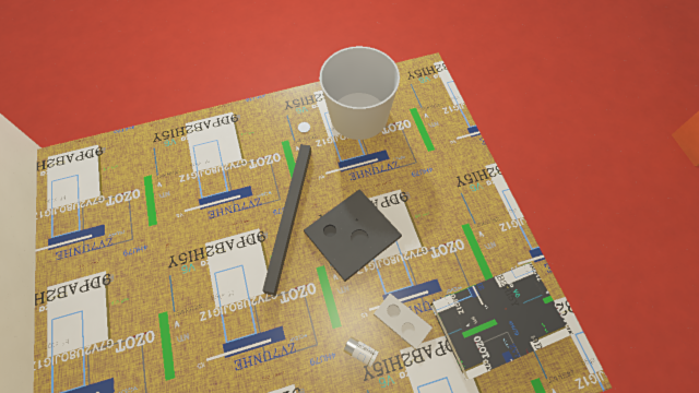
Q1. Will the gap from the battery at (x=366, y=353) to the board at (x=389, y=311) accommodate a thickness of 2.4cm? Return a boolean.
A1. True

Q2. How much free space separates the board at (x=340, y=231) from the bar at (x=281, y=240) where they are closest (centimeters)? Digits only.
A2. 2.2

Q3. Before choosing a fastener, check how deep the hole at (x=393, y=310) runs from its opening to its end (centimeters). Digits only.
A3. 0.8

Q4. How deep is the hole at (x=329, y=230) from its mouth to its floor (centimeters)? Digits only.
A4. 0.7

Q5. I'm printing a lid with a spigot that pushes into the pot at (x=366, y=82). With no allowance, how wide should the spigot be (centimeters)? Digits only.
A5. 14.0

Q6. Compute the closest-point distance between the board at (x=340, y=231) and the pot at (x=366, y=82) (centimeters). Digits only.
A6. 11.5

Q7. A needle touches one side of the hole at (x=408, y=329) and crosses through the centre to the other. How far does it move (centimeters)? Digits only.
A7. 2.2

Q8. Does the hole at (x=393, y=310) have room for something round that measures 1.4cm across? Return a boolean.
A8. True

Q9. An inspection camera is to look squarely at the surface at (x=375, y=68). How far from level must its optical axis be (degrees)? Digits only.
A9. 6

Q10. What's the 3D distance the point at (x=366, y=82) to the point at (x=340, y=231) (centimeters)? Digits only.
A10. 32.8

